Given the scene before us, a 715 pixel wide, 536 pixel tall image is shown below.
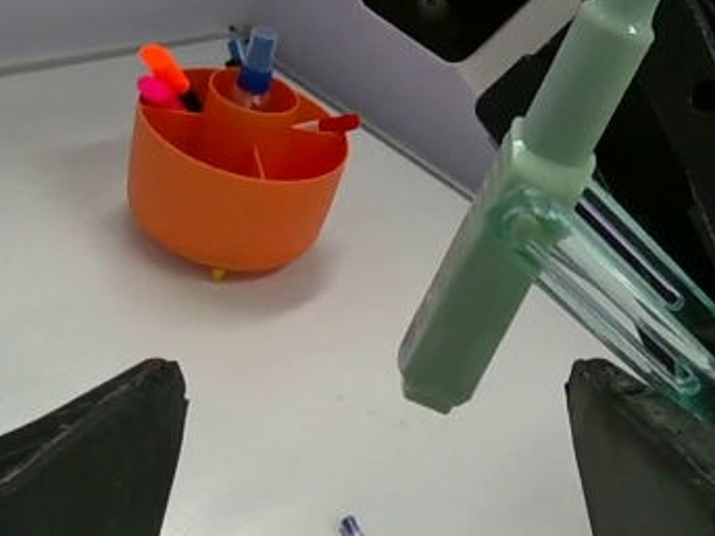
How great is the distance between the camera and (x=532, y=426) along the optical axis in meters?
0.561

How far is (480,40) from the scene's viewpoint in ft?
0.780

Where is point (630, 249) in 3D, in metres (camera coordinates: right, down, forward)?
(0.048, -0.003, 0.141)

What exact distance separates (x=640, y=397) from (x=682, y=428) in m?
0.014

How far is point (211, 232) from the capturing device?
55.2 centimetres

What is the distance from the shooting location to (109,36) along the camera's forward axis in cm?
83.6

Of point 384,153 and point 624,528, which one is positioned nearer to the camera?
point 624,528

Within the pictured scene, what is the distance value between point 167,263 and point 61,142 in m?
0.158

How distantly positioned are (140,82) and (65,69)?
0.765 ft

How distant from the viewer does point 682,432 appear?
0.329ft

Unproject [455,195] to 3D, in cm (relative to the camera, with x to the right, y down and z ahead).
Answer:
(9.5, -7.0, 78.6)

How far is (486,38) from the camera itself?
0.237m

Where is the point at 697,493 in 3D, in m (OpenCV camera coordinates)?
(0.036, 0.024, 0.083)

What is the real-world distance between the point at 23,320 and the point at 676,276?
44.3cm

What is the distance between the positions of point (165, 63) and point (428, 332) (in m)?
0.472

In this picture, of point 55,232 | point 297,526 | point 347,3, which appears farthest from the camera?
point 347,3

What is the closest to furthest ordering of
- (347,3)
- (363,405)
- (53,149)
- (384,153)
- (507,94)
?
(507,94)
(363,405)
(53,149)
(384,153)
(347,3)

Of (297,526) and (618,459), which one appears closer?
(618,459)

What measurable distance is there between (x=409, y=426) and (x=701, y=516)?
45.1 centimetres

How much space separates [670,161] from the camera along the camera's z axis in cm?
18.4

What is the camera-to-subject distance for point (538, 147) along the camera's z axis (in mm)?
114

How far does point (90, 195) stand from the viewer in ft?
2.024

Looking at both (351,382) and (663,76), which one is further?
(351,382)
